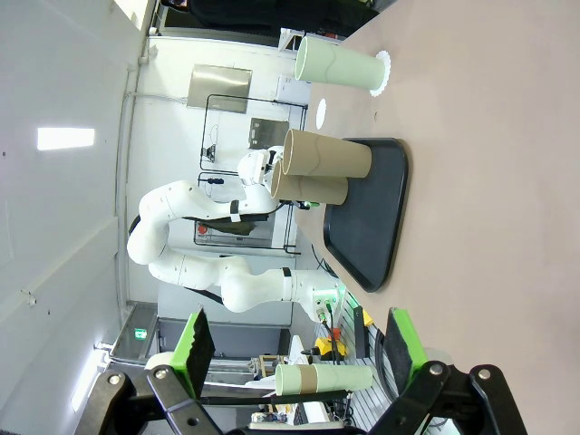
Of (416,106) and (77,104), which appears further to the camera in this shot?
(77,104)

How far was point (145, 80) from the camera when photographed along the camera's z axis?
148.32 inches

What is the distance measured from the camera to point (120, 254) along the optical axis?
4.080m

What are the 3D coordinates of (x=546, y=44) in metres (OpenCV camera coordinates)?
(0.239, -0.172, 0.211)

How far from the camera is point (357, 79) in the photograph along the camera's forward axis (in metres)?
0.562

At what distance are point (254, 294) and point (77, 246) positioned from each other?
2.793 m

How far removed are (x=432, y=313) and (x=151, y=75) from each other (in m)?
4.495

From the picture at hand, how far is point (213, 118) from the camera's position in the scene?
4013 mm

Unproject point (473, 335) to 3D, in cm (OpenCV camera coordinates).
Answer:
(19.5, 12.0, 30.9)

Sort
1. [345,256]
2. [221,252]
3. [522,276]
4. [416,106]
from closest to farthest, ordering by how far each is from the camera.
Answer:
[522,276]
[416,106]
[345,256]
[221,252]

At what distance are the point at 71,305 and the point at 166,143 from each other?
2347mm

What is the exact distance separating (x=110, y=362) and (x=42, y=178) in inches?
89.41

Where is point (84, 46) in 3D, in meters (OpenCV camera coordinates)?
(-1.921, -1.639, 2.254)

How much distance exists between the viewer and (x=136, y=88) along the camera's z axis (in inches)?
147.80

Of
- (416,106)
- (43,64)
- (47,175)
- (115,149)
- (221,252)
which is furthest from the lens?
(221,252)

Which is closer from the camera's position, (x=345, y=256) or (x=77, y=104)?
(x=345, y=256)

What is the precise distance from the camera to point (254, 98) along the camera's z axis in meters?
4.058

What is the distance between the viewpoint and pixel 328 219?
31.54 inches

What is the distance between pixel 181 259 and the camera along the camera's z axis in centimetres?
99.8

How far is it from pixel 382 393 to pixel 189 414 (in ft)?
2.572

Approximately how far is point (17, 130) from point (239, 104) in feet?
9.308

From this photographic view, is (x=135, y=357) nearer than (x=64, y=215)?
No

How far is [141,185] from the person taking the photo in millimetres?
4028
